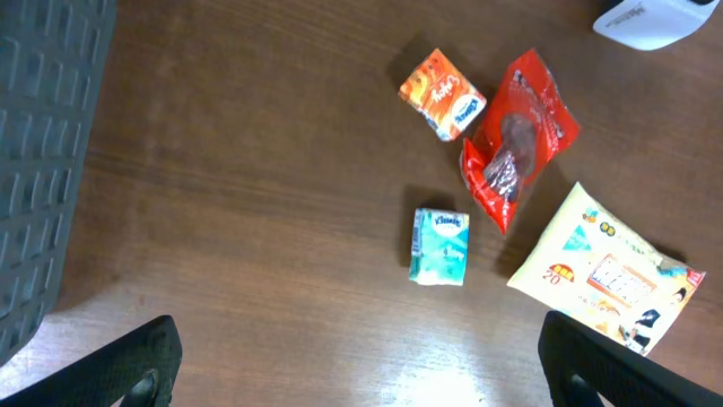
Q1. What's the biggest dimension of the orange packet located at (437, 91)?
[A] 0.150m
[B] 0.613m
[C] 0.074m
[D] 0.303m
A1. [C]

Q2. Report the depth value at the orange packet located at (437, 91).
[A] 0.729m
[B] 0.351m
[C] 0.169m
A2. [B]

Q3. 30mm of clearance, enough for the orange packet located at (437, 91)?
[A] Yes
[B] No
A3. [B]

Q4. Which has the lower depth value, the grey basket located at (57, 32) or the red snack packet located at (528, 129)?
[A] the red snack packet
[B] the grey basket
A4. [B]

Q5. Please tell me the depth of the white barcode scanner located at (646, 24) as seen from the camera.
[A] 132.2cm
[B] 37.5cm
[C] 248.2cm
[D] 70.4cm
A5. [B]

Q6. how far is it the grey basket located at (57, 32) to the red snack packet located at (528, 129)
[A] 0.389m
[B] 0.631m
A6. [A]

